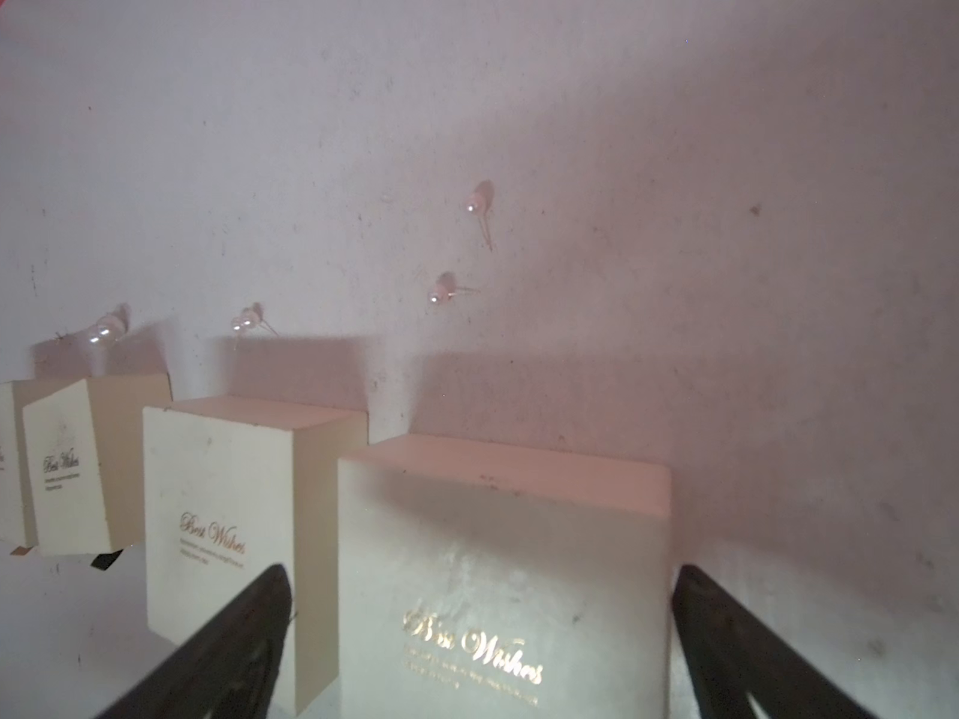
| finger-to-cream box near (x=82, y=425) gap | 22.2 cm |
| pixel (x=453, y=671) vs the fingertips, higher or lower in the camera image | lower |
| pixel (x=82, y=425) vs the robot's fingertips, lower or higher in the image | higher |
